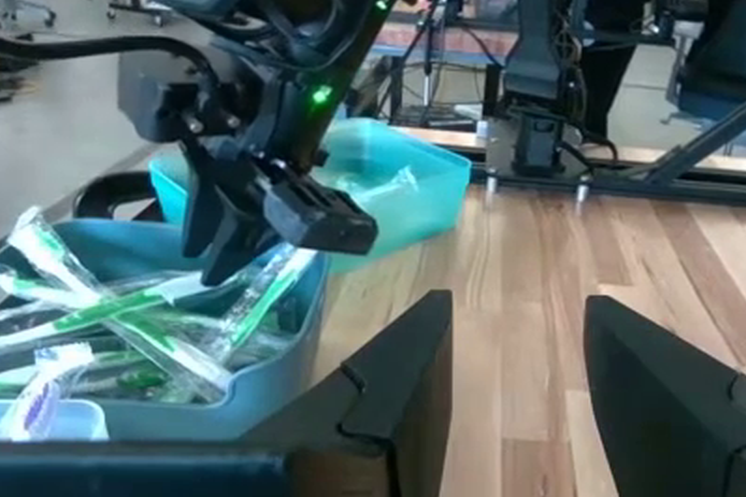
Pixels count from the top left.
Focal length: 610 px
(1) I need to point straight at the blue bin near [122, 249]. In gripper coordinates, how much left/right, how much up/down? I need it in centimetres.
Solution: 25.4 centimetres left, then 10.6 centimetres down
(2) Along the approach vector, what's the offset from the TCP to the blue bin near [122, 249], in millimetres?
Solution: 296 millimetres
